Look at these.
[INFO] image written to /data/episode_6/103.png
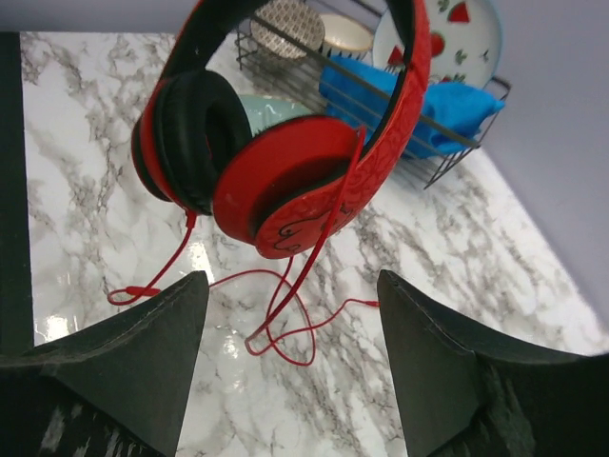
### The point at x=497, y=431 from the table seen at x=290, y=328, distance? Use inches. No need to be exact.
approx. 15 inches

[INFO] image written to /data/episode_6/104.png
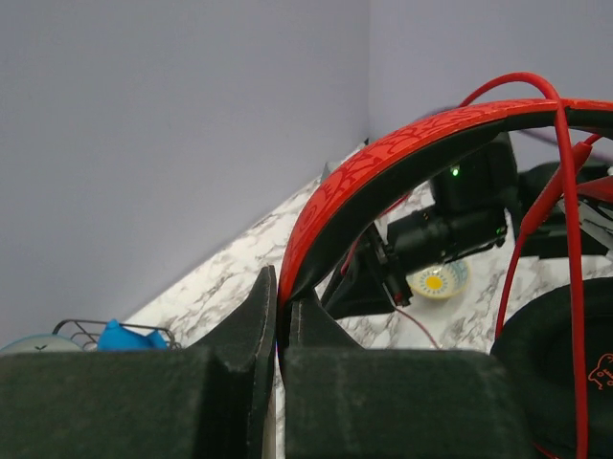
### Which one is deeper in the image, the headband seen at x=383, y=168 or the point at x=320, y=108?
the point at x=320, y=108

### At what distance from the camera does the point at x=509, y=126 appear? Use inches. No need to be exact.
approx. 4 inches

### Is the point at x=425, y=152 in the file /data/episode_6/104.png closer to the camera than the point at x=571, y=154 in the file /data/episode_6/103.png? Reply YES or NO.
YES

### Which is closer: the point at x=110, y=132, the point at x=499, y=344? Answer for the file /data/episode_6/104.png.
the point at x=499, y=344

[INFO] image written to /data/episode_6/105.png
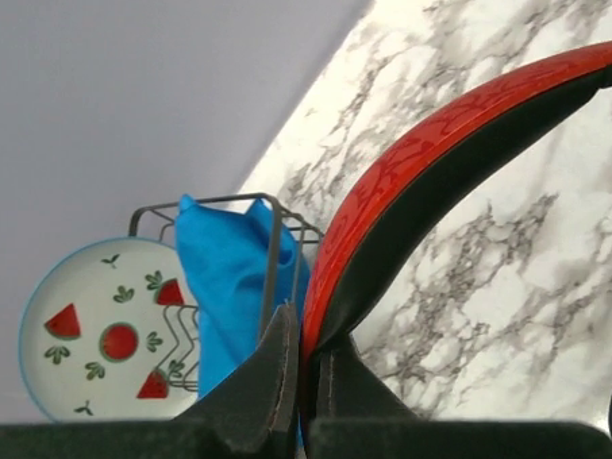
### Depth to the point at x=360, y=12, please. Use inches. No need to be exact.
approx. 25 inches

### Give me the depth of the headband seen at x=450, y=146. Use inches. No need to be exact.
approx. 4 inches

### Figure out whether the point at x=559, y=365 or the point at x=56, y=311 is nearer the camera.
the point at x=559, y=365

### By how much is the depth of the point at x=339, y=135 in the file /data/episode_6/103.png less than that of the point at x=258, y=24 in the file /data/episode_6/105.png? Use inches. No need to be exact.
16 inches

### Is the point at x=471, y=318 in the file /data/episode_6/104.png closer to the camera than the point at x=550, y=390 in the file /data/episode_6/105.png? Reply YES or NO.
NO

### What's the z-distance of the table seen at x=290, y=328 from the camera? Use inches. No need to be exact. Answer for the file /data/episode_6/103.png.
approx. 17 inches

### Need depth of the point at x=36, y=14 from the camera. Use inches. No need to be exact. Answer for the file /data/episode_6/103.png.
approx. 22 inches

